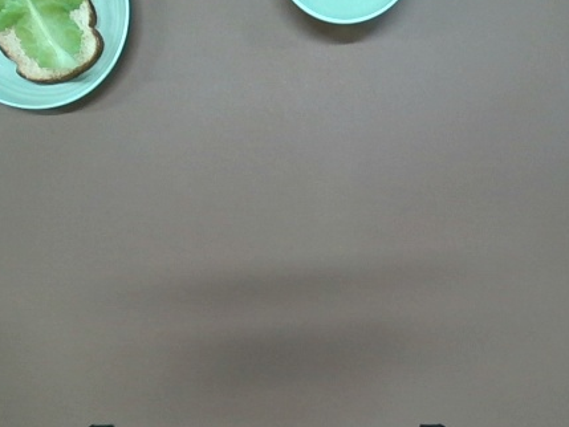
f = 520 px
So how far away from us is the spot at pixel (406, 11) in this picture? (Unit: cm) about 53.0 centimeters
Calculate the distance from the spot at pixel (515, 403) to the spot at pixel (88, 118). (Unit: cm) about 57.5 centimeters
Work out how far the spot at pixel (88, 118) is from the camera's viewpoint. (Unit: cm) about 55.4 centimeters
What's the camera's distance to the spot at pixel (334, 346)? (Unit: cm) about 57.6 centimeters
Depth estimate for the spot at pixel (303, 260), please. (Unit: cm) about 56.5 centimeters
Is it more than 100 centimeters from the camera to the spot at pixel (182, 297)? no
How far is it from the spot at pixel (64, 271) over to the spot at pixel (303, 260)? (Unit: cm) about 26.6 centimeters
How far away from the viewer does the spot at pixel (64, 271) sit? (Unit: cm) about 57.5 centimeters
